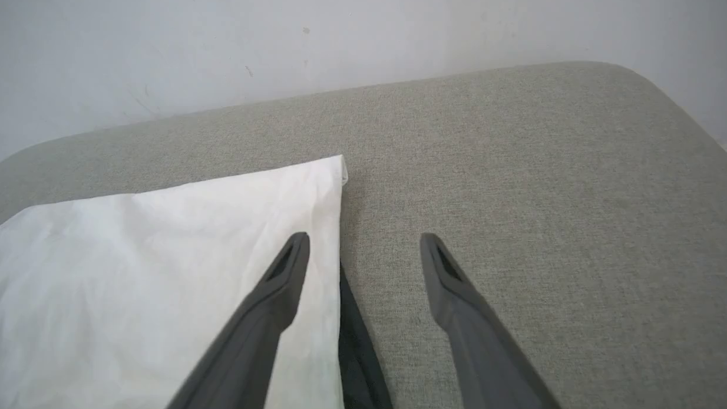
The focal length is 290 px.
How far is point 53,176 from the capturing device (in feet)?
1.220

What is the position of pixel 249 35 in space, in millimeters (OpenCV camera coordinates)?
(-183, -271, 461)

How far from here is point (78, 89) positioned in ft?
1.846

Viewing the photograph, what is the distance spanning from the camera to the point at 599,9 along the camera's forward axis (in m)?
0.394

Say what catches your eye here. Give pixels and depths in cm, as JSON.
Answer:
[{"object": "garment", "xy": [160, 270], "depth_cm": 22.4}]

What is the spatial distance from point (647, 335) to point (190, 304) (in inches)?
11.22

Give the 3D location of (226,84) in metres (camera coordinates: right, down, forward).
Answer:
(-0.253, -0.221, 0.533)

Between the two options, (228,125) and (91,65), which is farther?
(91,65)

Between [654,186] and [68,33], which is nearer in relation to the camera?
[654,186]

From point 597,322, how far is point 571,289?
2.2cm

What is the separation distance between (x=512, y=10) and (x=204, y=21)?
0.467 metres

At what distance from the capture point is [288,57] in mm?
486

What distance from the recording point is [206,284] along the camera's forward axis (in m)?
0.210

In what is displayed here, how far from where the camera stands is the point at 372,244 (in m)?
0.216

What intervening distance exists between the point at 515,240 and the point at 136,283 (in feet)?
0.925

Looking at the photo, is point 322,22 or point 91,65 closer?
point 322,22

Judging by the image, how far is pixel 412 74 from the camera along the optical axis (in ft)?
1.616

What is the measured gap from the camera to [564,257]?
189 mm
